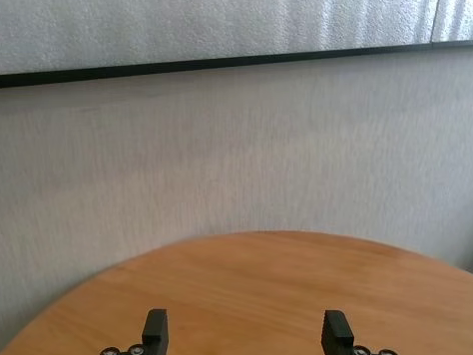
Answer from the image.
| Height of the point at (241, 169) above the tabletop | 83 mm |
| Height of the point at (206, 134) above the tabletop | 149 mm |
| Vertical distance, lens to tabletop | 286 mm |
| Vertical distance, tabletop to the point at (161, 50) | 262 mm |
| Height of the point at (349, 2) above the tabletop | 312 mm |
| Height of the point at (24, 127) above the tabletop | 196 mm |
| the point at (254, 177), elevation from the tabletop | 65 mm |
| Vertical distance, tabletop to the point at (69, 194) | 112 mm |
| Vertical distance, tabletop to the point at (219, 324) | 0 mm |
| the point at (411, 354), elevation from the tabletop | 0 mm |
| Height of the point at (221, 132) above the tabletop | 148 mm |
